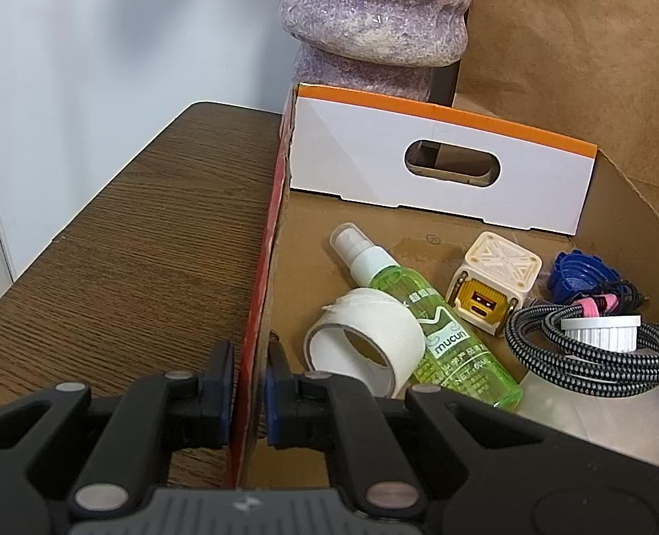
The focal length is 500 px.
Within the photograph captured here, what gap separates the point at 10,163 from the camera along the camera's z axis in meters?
0.555

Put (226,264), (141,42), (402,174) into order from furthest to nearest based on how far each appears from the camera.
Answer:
(141,42)
(402,174)
(226,264)

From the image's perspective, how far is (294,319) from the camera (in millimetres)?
243

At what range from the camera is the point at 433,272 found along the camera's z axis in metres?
0.292

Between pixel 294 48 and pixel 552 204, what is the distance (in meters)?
0.258

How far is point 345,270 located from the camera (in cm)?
27.6

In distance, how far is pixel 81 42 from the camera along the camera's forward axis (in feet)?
1.437

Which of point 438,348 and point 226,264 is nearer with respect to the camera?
point 438,348

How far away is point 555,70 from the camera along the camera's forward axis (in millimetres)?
321

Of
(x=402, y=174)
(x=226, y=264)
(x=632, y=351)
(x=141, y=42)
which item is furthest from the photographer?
(x=141, y=42)

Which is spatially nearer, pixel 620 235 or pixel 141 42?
pixel 620 235

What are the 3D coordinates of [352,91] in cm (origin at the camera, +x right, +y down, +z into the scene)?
(1.6, -10.7, 29.3)

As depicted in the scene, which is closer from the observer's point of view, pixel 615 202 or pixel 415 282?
pixel 415 282

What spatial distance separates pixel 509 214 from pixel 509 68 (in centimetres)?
10.9

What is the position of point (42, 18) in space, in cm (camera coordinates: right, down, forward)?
(-30.2, -26.9, 42.2)

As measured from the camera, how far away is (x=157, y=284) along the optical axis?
0.250m

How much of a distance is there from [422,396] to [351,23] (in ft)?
0.801

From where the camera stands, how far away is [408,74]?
1.033 feet

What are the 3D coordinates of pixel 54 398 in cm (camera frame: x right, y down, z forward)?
(-4.8, 2.5, 7.7)

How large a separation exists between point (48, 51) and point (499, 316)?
513 mm

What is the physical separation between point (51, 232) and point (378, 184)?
20.32 inches

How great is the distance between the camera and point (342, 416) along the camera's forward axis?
8.4 cm

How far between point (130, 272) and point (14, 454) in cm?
20.3
